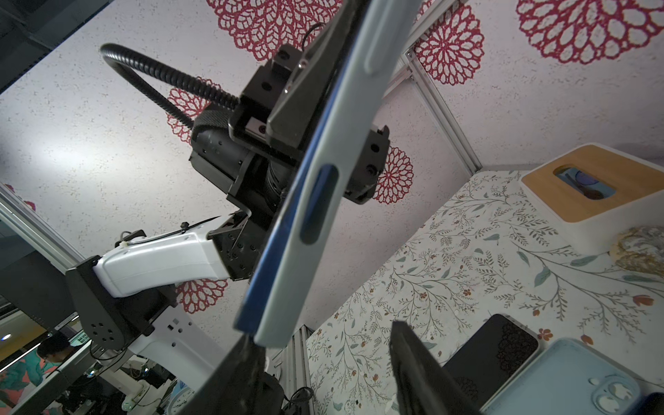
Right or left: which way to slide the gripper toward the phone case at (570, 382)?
right
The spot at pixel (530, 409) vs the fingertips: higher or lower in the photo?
lower
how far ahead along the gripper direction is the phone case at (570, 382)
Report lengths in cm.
9.0 cm
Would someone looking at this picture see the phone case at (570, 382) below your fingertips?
yes
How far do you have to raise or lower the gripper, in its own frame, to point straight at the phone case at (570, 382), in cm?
20.0 cm down
